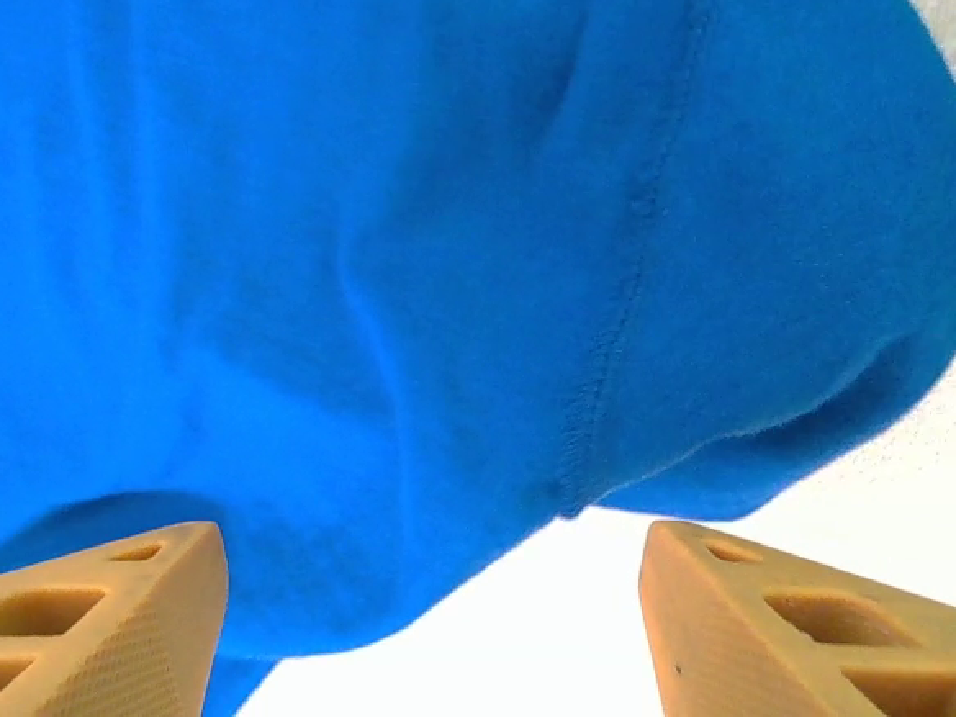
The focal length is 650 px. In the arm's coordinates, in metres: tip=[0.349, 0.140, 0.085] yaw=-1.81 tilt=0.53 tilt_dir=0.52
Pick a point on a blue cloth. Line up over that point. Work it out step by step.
Blue cloth: at (378, 251)
Going straight down, the gripper lands at: (529, 447)
Gap right in the image ~ -0.035 m
Gap up in the image ~ 0.045 m
Image right, in the arm's axes = (cos(yaw), sin(yaw)) = (cos(-1.81), sin(-1.81)) = (-0.237, -0.972)
Image up, in the arm's axes = (-sin(yaw), cos(yaw)) = (0.972, -0.237)
Move = gap right * image right + gap up * image up = -0.035 * (-0.237, -0.972) + 0.045 * (0.972, -0.237) = (0.052, 0.023) m
New position = tip + move = (0.349, 0.140) + (0.052, 0.023) = (0.401, 0.163) m
Length of the move = sqrt(0.052**2 + 0.023**2) = 0.057 m
Lined up already (within 0.02 m)? 0.057 >= 0.02, so no
